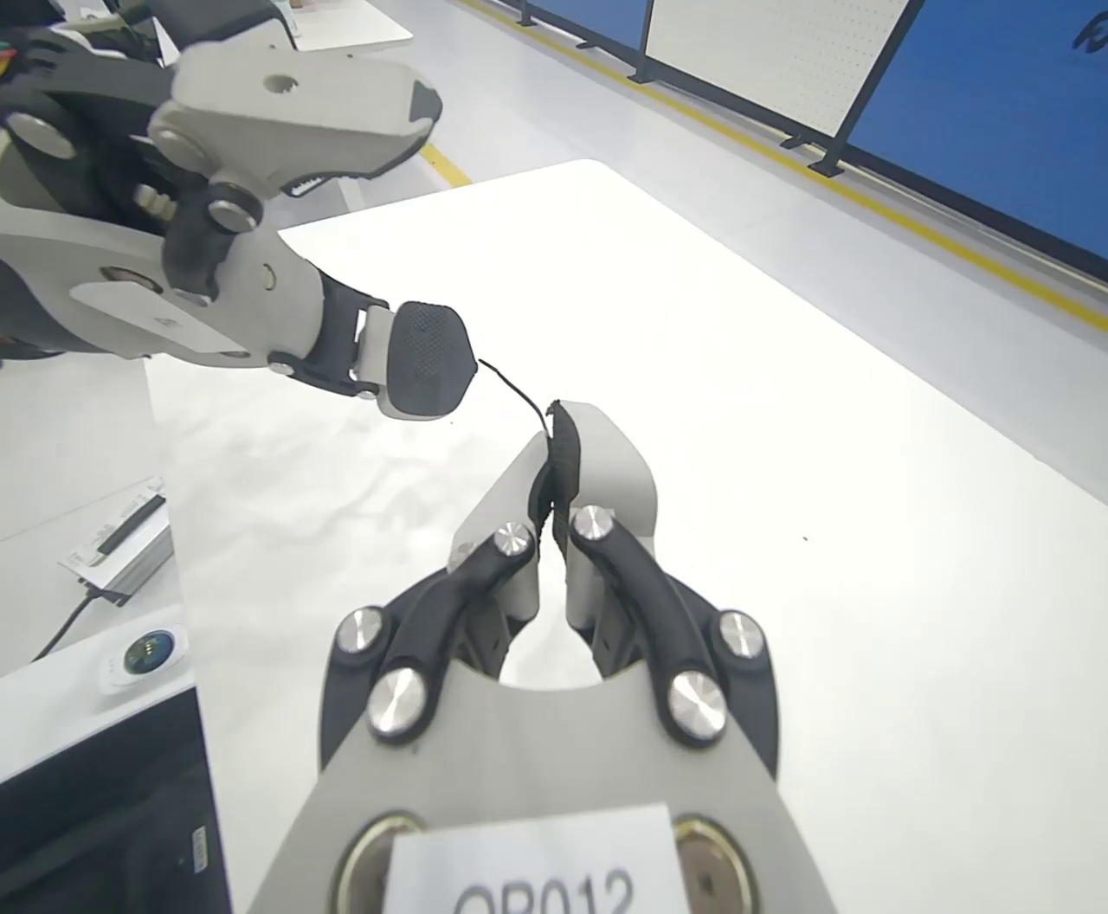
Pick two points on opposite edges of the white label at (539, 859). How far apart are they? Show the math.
True size ≈ 3.2 cm
Edge pixels: (389, 859), (678, 859)
Size in pixels = 678 − 389 = 289 px
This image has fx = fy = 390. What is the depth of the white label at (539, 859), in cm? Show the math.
Depth = focal length × true size / size in pixels = 390 × 3.2 / 289 = 4.3 cm
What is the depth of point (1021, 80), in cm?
111.4
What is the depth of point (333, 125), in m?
0.08
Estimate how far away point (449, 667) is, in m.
0.06
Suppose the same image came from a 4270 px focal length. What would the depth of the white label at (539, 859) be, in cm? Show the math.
Depth = focal length × true size / size in pixels = 4270 × 3.2 / 289 = 47.3 cm
